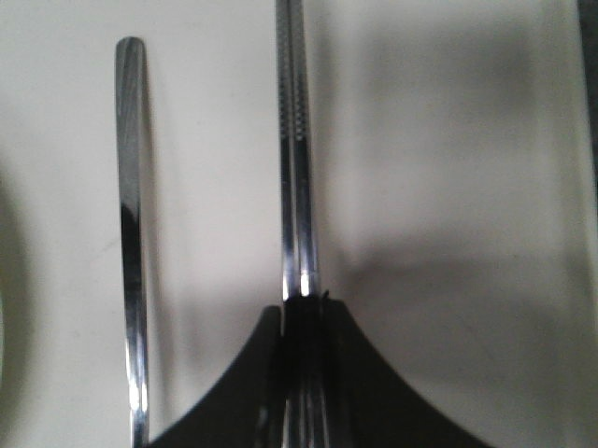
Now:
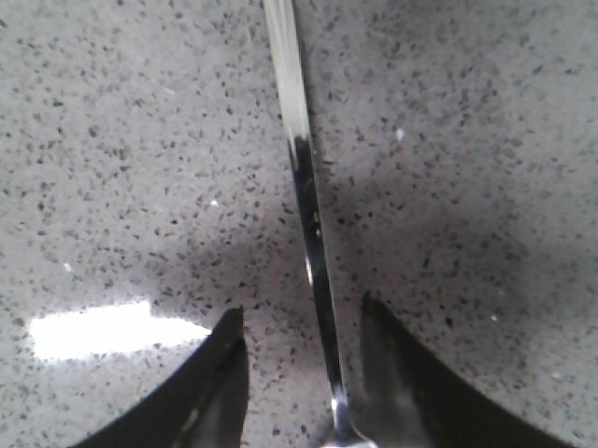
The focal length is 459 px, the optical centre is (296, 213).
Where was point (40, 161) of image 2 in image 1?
out of view
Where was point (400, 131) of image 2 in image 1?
out of view
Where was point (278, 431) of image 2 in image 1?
out of view
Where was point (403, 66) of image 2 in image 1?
out of view
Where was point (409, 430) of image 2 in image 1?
on the gripper
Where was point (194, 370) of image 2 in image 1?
on the gripper
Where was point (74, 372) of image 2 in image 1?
out of view
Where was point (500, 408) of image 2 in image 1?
on the gripper
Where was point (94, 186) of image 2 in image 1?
out of view
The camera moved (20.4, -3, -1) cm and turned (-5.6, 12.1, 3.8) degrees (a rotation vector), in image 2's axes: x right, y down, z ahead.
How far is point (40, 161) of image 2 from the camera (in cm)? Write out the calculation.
In image 1: out of view, so can't triangulate
Depth by eye ≈ 14.7 cm
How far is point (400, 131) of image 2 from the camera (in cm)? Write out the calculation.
In image 1: out of view, so can't triangulate
Depth by eye ≈ 14.7 cm
